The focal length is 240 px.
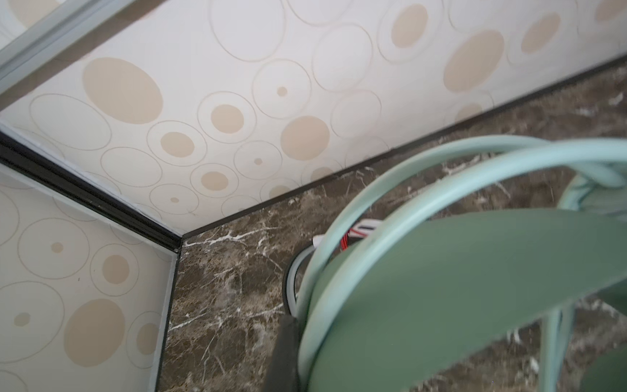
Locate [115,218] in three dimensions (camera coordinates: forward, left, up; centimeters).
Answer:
(52.2, 43.8, -4.6)

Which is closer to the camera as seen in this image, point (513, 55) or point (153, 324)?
point (513, 55)

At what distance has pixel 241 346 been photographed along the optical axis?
0.431 meters

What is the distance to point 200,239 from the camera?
59.8 centimetres

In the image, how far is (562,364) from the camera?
0.295 metres

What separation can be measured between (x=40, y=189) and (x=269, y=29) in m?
0.486

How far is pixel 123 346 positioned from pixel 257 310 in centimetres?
28.2

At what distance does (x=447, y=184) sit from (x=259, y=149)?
473 millimetres

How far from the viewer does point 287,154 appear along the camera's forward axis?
1.735 ft

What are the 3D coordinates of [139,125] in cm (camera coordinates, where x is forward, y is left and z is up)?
(41.4, 30.6, 11.5)

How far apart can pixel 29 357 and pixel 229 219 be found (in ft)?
1.243

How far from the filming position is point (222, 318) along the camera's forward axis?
471mm

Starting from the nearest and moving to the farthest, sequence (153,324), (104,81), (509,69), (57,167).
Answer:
(104,81) → (57,167) → (509,69) → (153,324)

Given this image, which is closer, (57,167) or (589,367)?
(589,367)

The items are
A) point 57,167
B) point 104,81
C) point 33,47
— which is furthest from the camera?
point 57,167

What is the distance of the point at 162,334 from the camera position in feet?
1.800

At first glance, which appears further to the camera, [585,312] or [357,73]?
[357,73]

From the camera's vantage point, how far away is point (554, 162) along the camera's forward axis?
66mm

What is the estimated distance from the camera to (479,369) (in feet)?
1.039

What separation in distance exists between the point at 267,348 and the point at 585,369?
408mm

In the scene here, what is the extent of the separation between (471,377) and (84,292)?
63.4 centimetres

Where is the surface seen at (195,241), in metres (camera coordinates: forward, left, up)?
(0.600, 0.297, -0.107)

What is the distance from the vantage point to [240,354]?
425 millimetres
